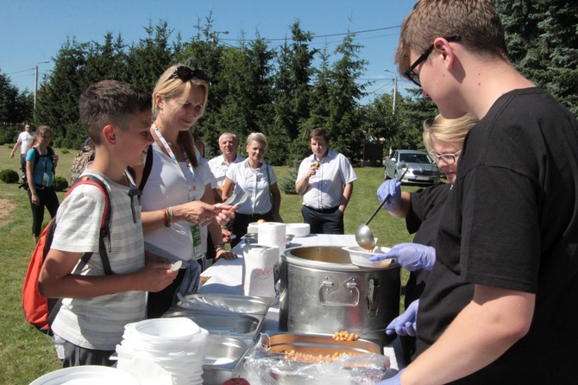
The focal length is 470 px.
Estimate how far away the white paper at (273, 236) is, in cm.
253.5
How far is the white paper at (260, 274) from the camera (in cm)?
200.9
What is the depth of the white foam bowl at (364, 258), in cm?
158.2
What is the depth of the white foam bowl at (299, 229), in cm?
397.7
